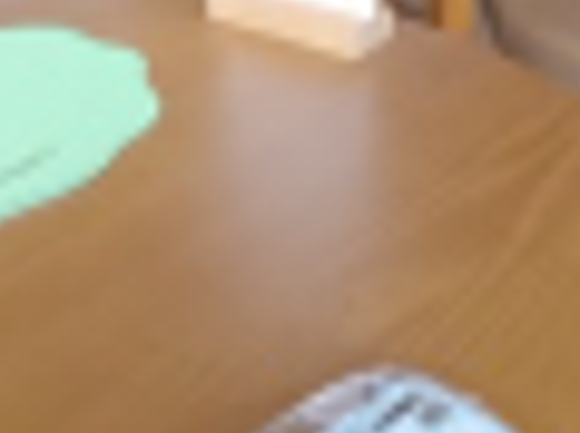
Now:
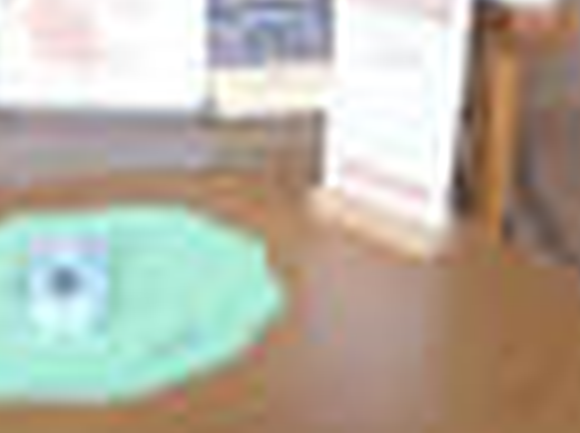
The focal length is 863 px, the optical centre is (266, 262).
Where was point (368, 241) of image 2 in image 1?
[283, 44]
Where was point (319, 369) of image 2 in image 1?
[200, 191]
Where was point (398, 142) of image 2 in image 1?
out of view
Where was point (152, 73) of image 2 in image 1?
out of view
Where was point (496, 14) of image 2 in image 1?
out of view
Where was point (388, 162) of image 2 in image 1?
out of view
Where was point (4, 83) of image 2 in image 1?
out of view
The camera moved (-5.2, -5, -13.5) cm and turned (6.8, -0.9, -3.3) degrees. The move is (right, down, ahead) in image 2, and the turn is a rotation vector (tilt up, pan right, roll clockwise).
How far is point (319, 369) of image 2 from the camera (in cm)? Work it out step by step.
Same point in image 1: (200, 191)
Lens distortion: small
Without the rotation = (200, 191) rotated by (-6.8, 0.9, 3.3) degrees = (215, 290)
Shift in x = 215 - 319 = -104 px
Pixels from centre = 215 - 266 = -51 px
Depth = (focal length * move right - pixels from centre * move ahead) / shift = (863 * (-5.2) - (-51) * (-13.5)) / (-104) = (-4487.6 - 688.5) / (-104) = -5176.1 / (-104) = 49.8 cm
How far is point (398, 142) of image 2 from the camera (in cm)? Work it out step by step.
Same point in image 1: out of view, so can't triangulate
Depth ≈ 60.4 cm
